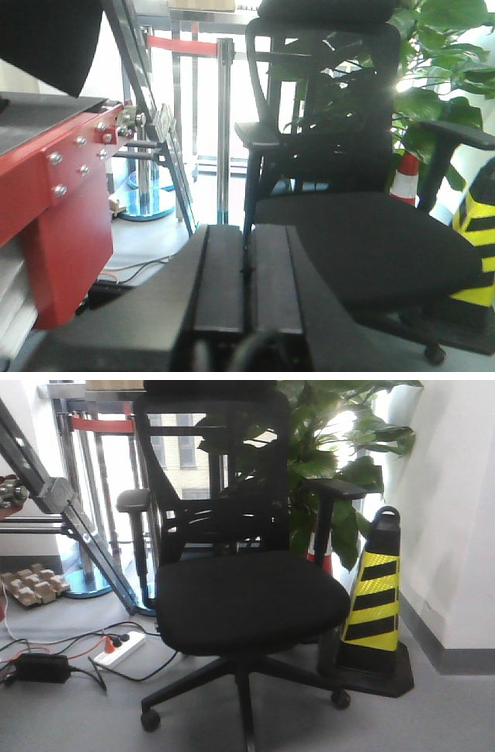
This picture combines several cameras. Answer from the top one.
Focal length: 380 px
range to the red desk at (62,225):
0.65 meters.
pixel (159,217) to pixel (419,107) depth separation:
0.65 meters.
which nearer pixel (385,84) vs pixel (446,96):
Pixel (385,84).
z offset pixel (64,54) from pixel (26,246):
0.11 meters.
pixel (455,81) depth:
1.49 meters.
